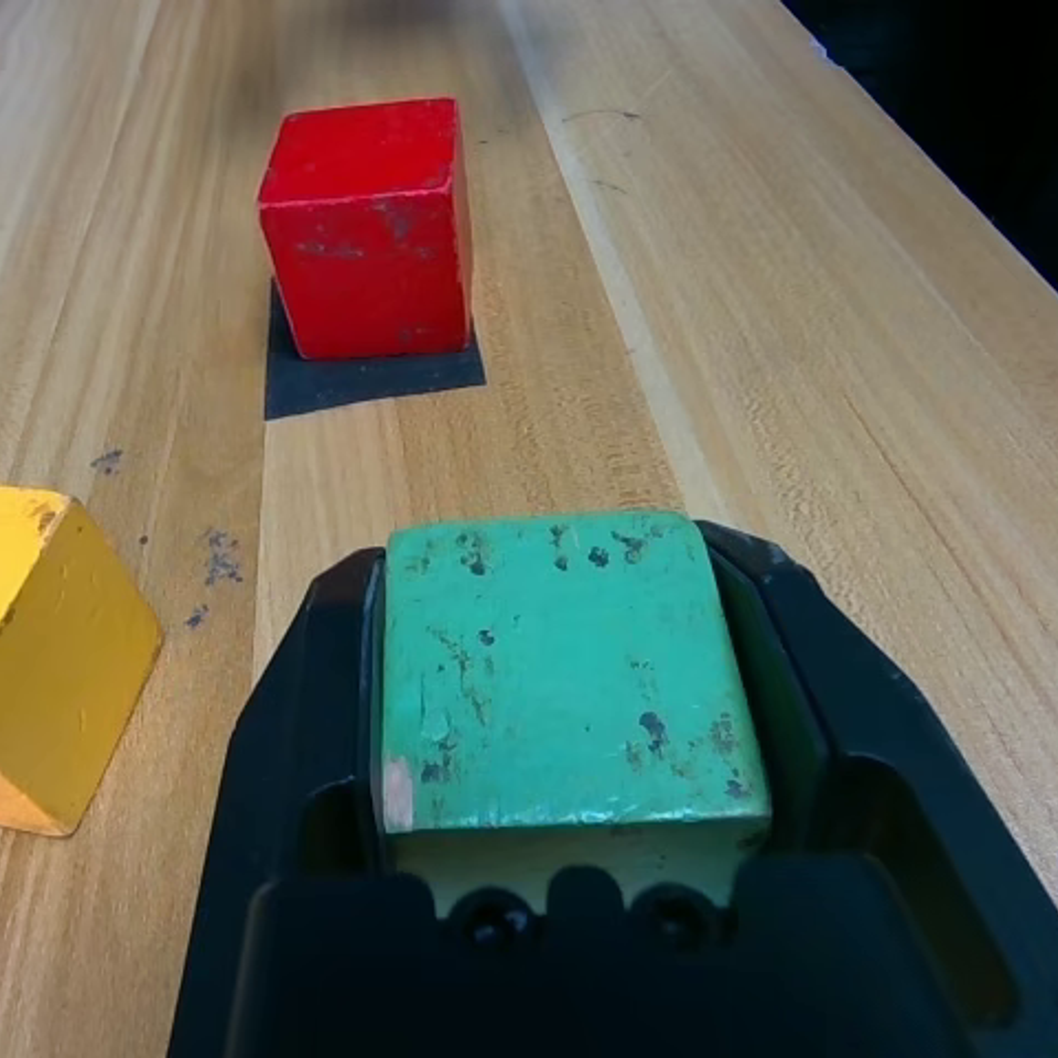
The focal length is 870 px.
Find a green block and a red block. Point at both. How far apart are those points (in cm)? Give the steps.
Green block: pixel (565, 710), depth ≈ 9.1 cm
Red block: pixel (364, 219), depth ≈ 17.3 cm
Offset in the image plane ≈ 8.6 cm
Depth offset = 17.3 - 9.1 = 8.2 cm
Distance = √(offset in the image plane² + depth offset²) = √(8.6² + 8.2²) = 11.9 cm
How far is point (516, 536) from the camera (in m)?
0.108
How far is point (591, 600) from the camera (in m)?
0.100
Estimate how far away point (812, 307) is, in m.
0.193
